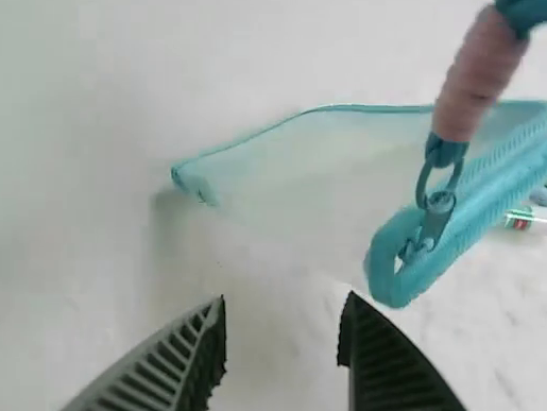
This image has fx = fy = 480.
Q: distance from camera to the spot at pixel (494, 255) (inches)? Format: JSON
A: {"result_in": 13.7}
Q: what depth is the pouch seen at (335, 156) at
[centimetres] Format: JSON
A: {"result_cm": 36.1}
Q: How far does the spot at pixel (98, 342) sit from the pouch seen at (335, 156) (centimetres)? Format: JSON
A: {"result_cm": 21.1}
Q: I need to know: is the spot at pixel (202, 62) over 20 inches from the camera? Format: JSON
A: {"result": false}
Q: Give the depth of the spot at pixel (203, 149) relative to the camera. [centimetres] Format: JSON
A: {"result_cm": 35.3}
